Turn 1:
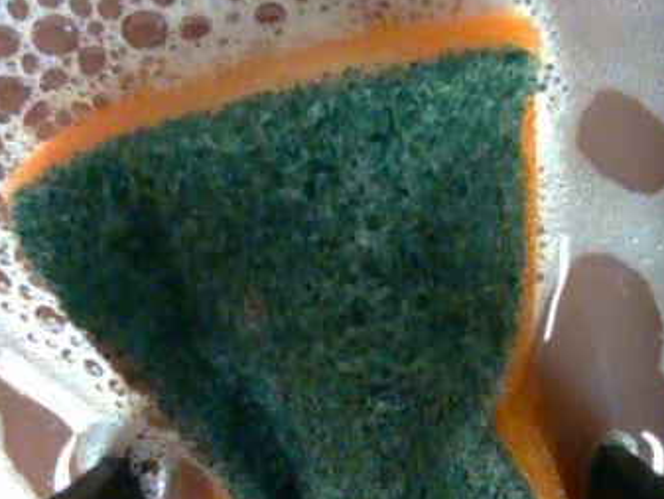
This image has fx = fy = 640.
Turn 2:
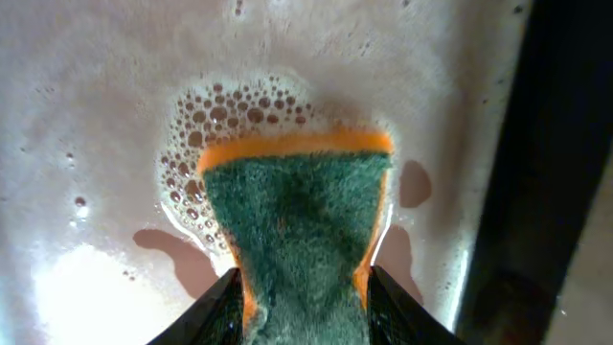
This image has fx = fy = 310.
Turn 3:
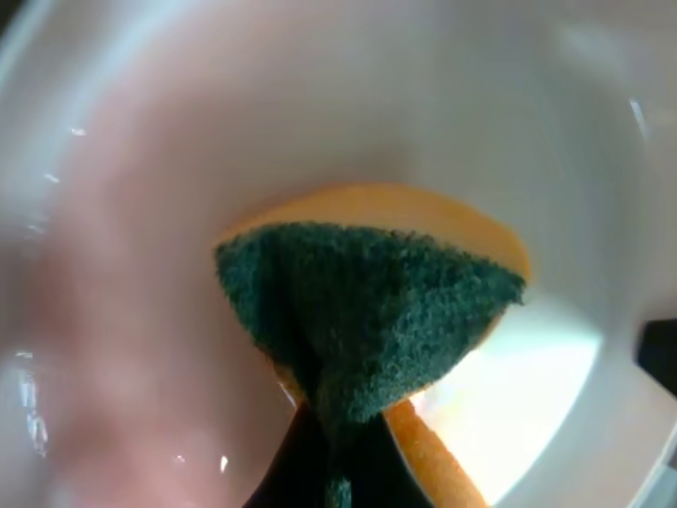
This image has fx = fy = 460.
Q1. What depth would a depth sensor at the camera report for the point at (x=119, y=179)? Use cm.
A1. about 9.3 centimeters

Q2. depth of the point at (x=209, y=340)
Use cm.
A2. about 9.9 centimeters

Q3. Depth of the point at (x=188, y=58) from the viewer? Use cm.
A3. about 9.0 centimeters

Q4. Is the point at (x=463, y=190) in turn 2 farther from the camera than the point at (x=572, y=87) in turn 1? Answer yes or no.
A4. yes

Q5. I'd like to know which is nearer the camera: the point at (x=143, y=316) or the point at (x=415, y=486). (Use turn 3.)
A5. the point at (x=415, y=486)

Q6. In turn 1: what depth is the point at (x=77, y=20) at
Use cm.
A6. about 7.3 centimeters

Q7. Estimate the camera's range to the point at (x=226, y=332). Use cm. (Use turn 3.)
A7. about 9.9 centimeters

